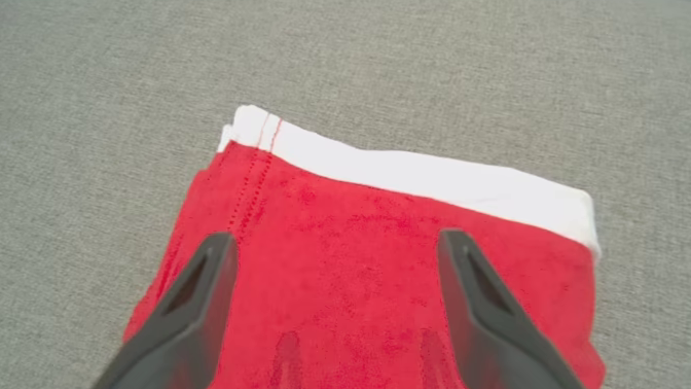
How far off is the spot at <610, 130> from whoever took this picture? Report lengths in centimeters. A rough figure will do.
26 cm

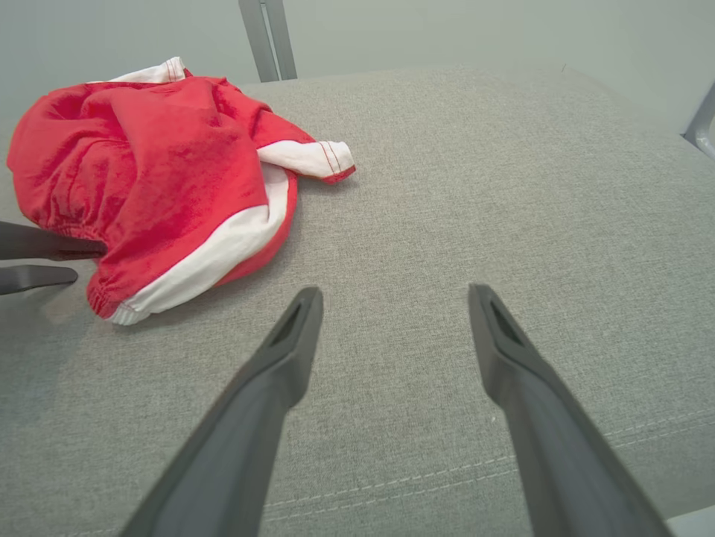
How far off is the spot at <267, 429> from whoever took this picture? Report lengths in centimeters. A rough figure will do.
7 cm

